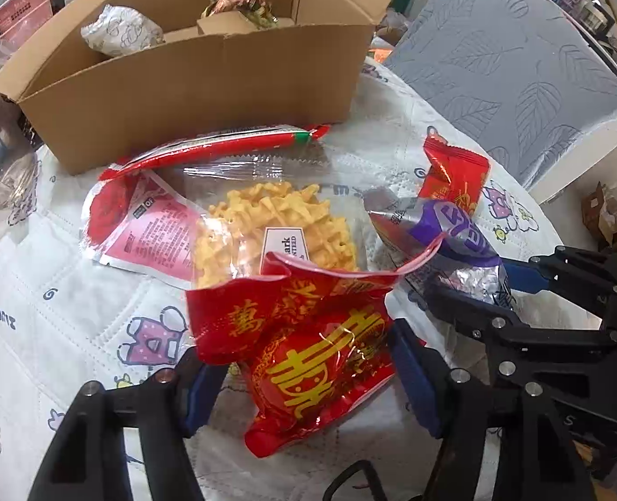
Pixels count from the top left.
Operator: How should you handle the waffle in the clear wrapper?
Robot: Gently, so it doesn't crumble.
Operator: Looking at this photo, what's the depth of the spot at pixel column 313, row 174 (millimeters)? Digits only.
Robot: 172
Operator: Which has more distance from the camera: the spot at pixel column 512, row 70 or the open cardboard box at pixel column 199, row 75?
Robot: spot at pixel column 512, row 70
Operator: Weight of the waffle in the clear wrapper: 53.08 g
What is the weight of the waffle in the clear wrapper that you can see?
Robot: The waffle in the clear wrapper weighs 53.08 g.
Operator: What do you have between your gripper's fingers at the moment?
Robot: I have a shiny red packet with gold characters on it between my fingers.
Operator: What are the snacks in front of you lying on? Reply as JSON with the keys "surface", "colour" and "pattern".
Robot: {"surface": "quilted fabric", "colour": "white", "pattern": "small purple cartoon drawings"}
